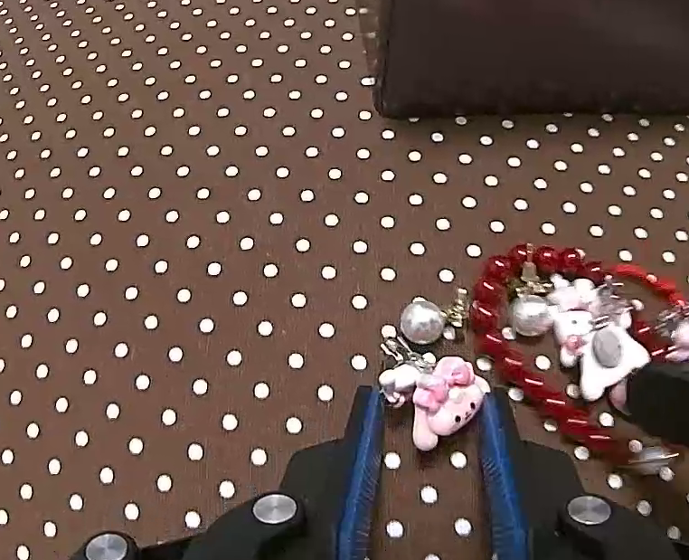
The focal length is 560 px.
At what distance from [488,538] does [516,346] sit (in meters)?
0.052

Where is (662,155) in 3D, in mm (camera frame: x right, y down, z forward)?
(117, -47, 178)

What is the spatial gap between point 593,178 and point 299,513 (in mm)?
149

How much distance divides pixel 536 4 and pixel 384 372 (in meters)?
0.114

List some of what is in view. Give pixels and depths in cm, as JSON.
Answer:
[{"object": "grey bin", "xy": [546, 43], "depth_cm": 15.6}, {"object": "polka-dot table", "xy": [86, 188], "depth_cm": 17.0}, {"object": "pink charm", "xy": [448, 399], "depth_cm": 12.6}]

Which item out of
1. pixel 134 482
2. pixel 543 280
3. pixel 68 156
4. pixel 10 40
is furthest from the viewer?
pixel 10 40

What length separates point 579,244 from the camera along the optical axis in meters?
0.160

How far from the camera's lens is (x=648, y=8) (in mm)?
141

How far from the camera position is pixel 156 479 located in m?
0.129

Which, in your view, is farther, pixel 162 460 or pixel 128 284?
pixel 128 284

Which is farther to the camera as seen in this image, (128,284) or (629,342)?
(128,284)

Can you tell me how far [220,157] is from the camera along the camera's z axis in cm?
17.5

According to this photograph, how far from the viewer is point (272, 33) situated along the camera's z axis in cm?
20.5

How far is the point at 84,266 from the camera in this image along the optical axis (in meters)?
0.157

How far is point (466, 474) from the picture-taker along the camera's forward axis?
0.425ft

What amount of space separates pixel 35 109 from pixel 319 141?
11.8cm

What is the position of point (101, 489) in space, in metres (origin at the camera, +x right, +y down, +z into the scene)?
(-0.065, 0.054, 0.127)

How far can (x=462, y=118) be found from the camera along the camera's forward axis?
184 millimetres
